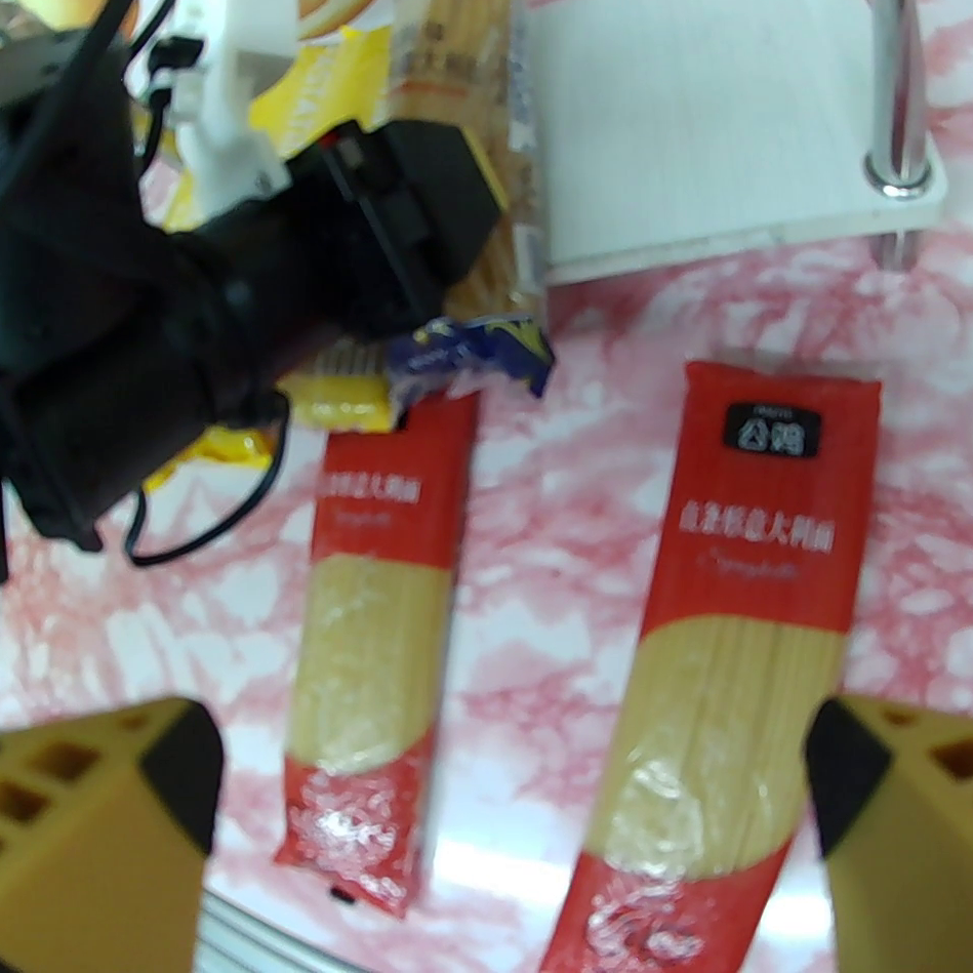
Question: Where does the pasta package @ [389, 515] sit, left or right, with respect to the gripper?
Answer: For the pasta package @ [389, 515], it's left.

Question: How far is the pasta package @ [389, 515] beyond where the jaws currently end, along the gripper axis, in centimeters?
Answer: That'd be 21.1 cm.

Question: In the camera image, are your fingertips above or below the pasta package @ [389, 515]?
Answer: In the camera image, the fingertips are below the pasta package @ [389, 515].

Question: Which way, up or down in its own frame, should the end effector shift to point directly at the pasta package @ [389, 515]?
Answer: Move the gripper down.

